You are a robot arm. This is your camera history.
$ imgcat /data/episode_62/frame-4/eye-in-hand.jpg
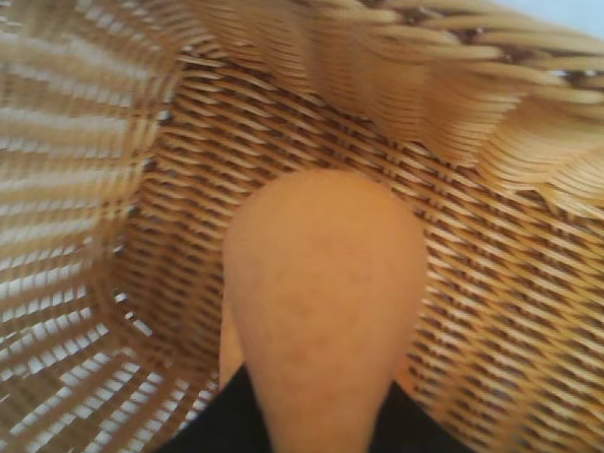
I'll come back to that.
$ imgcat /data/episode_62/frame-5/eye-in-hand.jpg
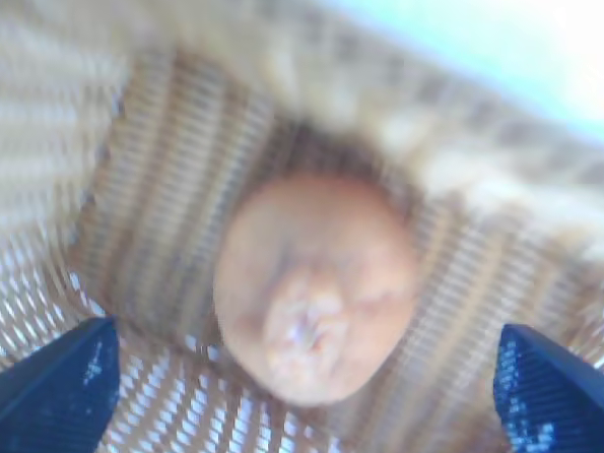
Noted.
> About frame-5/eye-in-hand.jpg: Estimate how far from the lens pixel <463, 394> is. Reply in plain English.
24.3 centimeters.
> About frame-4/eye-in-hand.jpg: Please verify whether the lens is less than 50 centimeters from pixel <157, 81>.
Yes
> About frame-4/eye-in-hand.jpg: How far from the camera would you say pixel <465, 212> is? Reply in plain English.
19.3 centimeters, roughly.
